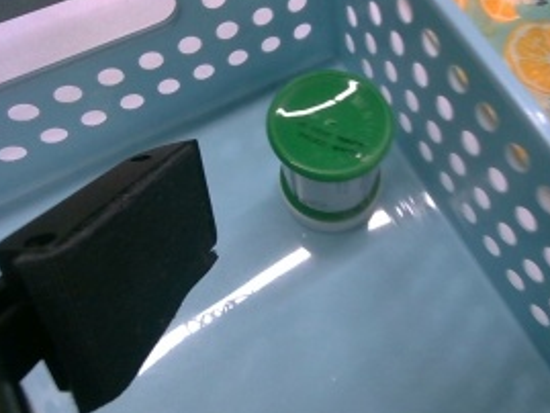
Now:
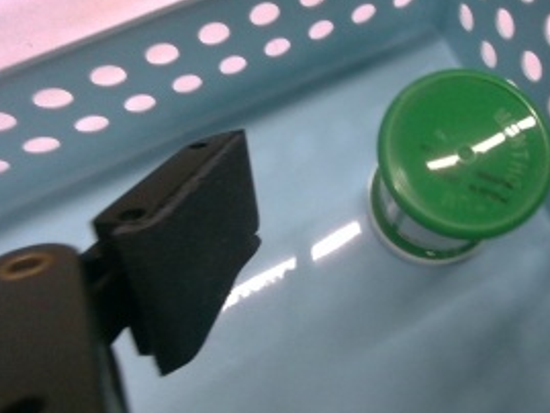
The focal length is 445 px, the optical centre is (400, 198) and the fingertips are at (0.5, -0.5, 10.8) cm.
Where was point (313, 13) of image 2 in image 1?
[230, 44]
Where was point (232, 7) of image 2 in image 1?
[163, 40]
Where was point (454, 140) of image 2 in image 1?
[319, 116]
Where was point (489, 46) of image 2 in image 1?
[366, 62]
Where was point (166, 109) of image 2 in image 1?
[116, 123]
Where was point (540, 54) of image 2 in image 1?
[393, 61]
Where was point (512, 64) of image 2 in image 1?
[380, 73]
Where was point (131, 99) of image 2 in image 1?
[87, 114]
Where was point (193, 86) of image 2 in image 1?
[137, 104]
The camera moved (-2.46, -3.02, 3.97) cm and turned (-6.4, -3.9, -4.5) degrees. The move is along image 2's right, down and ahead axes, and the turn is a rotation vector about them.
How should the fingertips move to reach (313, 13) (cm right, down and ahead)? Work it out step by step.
Match in image 1: (230, 44)
Lens distortion: small
Without the rotation = (230, 44) rotated by (6.4, 3.9, 4.5) degrees = (271, -22)
Parallax in x = 271 - 313 = -42 px
Pixels from centre = 271 - 400 = -129 px
Depth = (focal length · move right - pixels from centre · move ahead) / parallax = (445 · (-2.46) - (-129) · 3.97) / (-42) = (-1094.7 - (-512.13)) / (-42) = -582.57 / (-42) = 13.9 cm
Right of the camera = (x - centre x) · depth / focal length = (313 - 400) · 13.9 / 445 = -2.7 cm
Down from the camera = (y - centre y) · depth / focal length = (13 - 198) · 13.9 / 445 = -5.8 cm
From the fingertips = (right, down, depth) - fingertips = (-2.7, -5.8, 13.9) - (0.5, -0.5, 10.8) = (-3.2, -5.3, 3.1) cm
If I closed now, would that point be between the fingertips? no
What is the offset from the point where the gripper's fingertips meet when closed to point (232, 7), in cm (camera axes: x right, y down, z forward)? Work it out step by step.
Match in image 1: (163, 40)
Lens distortion: small
Without the rotation = (163, 40) rotated by (6.4, 3.9, 4.5) degrees = (205, -30)
Parallax in y = -30 - 7 = -37 px
Pixels from centre = -30 - 198 = -228 px
Depth = (focal length · move down - pixels from centre · move ahead) / parallax = (445 · (-3.02) - (-228) · 3.97) / (-37) = (-1343.9 - (-905.16)) / (-37) = -438.74 / (-37) = 11.9 cm
Right of the camera = (x - centre x) · depth / focal length = (232 - 400) · 11.9 / 445 = -4.5 cm
Down from the camera = (y - centre y) · depth / focal length = (7 - 198) · 11.9 / 445 = -5.1 cm
From the fingertips = (right, down, depth) - fingertips = (-4.5, -5.1, 11.9) - (0.5, -0.5, 10.8) = (-5.0, -4.6, 1.1) cm
If I closed now, would that point be between the fingertips? no
